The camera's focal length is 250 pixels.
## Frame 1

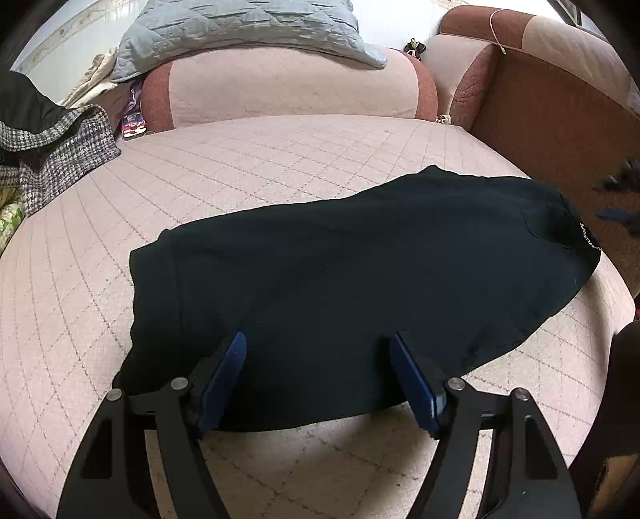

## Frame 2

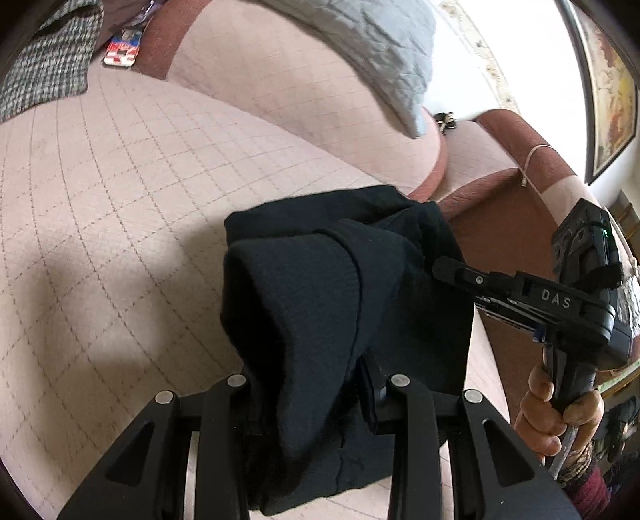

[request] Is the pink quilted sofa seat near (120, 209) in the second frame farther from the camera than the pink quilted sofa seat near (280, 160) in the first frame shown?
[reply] no
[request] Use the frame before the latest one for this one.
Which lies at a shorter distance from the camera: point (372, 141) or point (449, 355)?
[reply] point (449, 355)
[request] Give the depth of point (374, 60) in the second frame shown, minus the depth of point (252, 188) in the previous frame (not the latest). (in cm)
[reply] 8.8 centimeters
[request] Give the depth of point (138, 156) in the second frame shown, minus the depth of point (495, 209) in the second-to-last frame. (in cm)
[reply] -3.4 centimeters
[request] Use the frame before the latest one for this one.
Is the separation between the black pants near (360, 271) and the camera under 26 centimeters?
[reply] yes
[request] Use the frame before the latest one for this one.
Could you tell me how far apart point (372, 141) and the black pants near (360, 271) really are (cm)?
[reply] 28.0 centimeters
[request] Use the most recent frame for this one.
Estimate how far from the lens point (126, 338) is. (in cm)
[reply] 10.5 centimeters
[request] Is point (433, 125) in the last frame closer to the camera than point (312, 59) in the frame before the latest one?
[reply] no
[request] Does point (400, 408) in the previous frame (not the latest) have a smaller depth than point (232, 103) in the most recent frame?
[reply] yes
